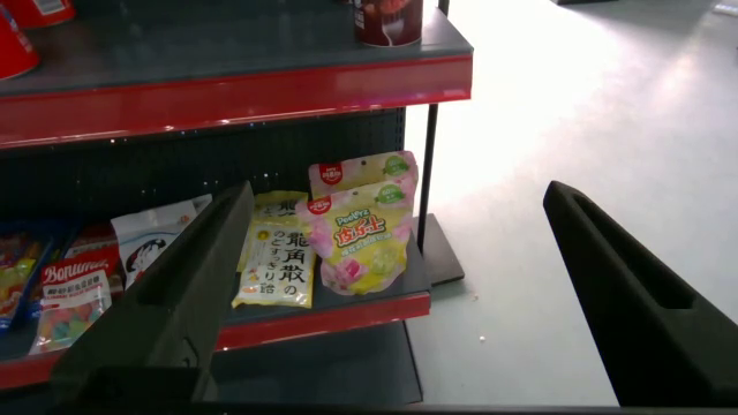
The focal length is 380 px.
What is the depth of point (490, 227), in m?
1.534
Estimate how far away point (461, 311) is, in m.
1.264
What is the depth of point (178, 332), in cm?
7.6
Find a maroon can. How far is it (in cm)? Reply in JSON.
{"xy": [388, 19], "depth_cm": 33.7}
